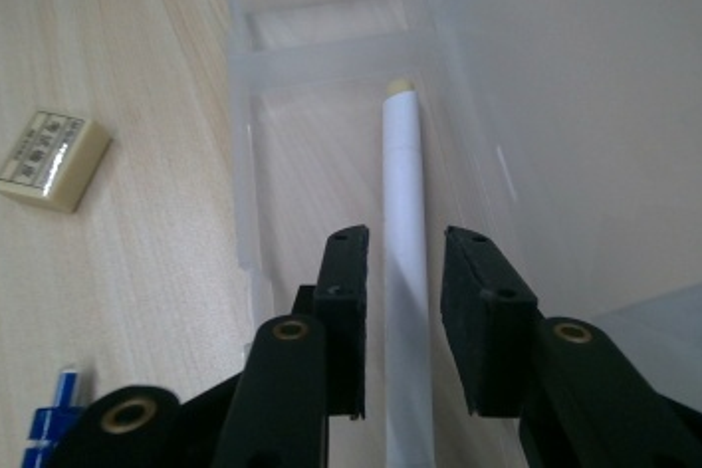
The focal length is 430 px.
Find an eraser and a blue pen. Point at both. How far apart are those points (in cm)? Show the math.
Eraser: at (46, 173), depth ≈ 13.8 cm
Blue pen: at (54, 419), depth ≈ 11.4 cm
Gap across the image ≈ 7.2 cm
Depth gap = 13.8 - 11.4 = 2.4 cm
Straight-line distance = sqrt(gap across the image^2 + depth gap^2) = sqrt(7.2^2 + 2.4^2) = 7.6 cm
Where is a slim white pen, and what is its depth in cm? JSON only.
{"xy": [407, 318], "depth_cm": 9.6}
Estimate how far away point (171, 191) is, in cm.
14.9
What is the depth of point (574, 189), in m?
0.147
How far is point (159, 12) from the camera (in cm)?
17.9
